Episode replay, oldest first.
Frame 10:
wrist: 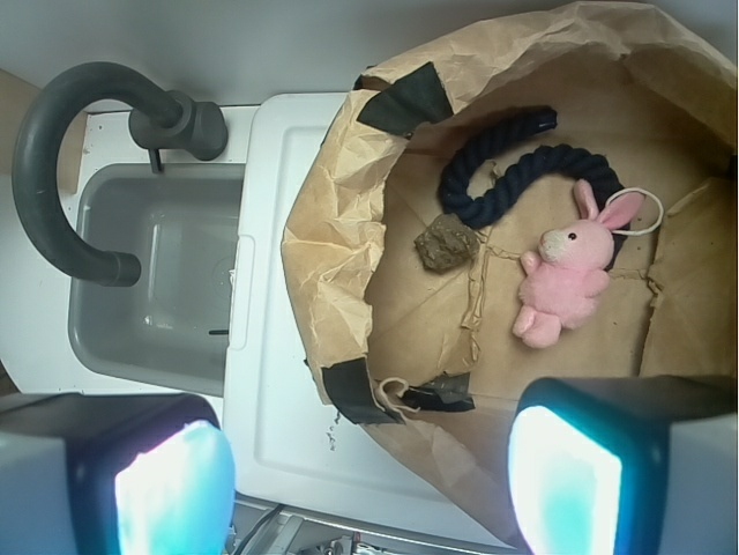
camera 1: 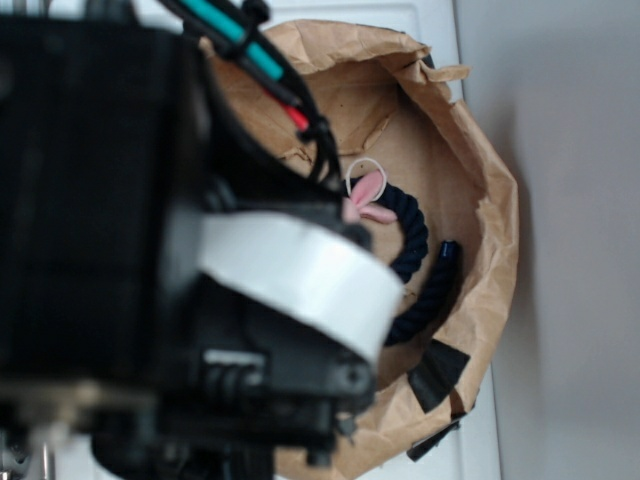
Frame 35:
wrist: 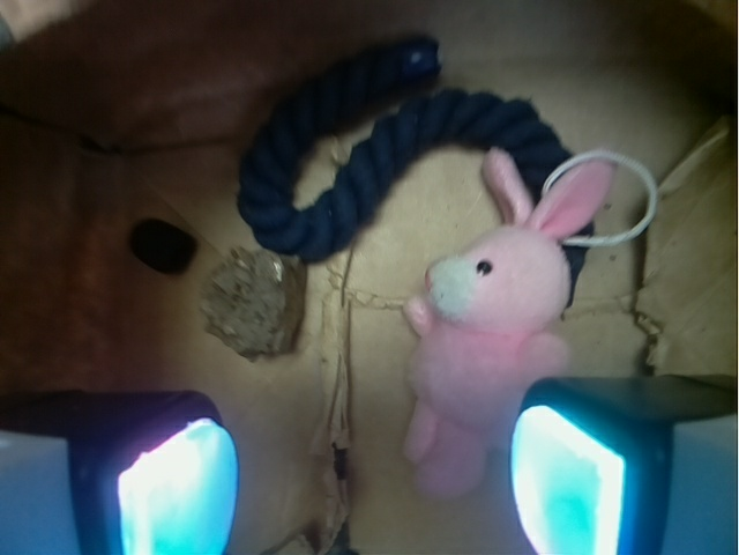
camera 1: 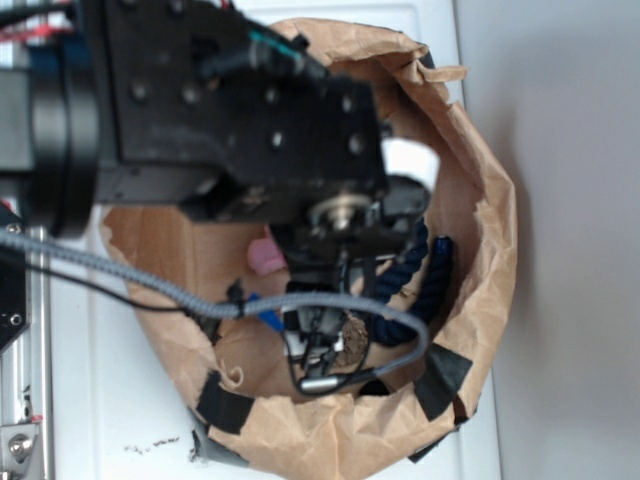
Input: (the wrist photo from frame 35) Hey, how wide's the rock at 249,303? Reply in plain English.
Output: The width of the rock at 249,303 is 3.3 cm.
